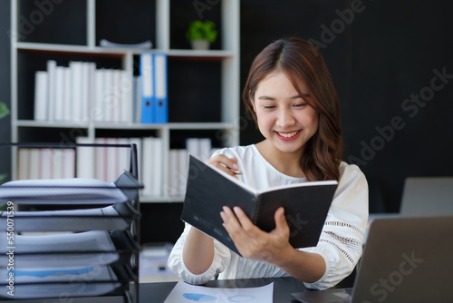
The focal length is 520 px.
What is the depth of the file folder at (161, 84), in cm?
288.8
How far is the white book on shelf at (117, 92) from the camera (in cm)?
290.6
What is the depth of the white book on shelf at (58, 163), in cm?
281.2
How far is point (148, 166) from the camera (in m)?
2.965
